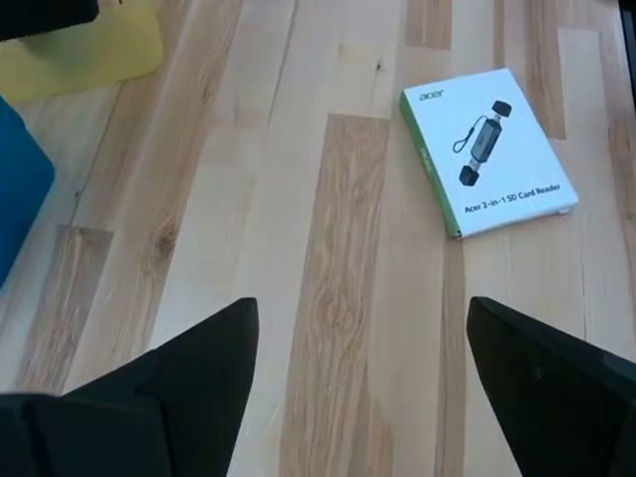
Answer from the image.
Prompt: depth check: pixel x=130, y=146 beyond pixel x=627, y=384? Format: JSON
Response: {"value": true}

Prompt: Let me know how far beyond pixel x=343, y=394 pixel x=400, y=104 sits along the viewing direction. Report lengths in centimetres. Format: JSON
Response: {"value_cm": 7.2}

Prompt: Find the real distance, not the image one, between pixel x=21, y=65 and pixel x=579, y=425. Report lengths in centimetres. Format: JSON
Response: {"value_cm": 38.6}

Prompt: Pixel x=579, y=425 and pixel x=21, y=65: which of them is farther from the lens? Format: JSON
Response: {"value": "pixel x=21, y=65"}

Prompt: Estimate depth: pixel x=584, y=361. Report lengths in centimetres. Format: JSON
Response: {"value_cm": 7.0}

